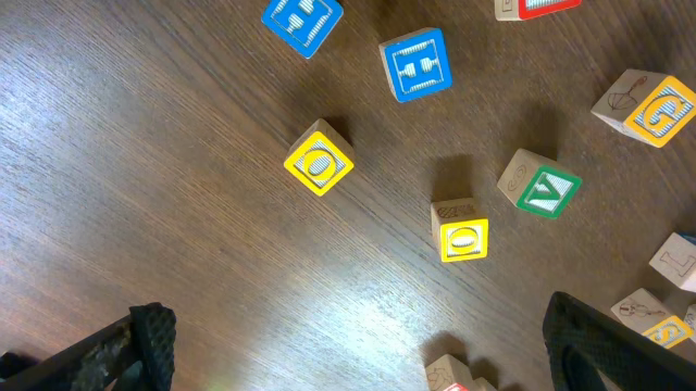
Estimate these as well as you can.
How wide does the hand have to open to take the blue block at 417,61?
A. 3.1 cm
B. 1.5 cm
A. 3.1 cm
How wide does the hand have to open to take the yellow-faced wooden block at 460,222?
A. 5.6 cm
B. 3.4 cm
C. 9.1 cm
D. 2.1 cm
B. 3.4 cm
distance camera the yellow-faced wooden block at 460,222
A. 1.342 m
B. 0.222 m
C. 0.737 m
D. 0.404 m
B. 0.222 m
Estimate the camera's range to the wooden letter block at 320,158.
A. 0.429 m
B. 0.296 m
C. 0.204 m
C. 0.204 m
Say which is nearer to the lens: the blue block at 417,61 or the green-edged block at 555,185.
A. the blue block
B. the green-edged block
A. the blue block
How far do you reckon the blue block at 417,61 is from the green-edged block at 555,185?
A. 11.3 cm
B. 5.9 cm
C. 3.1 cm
A. 11.3 cm
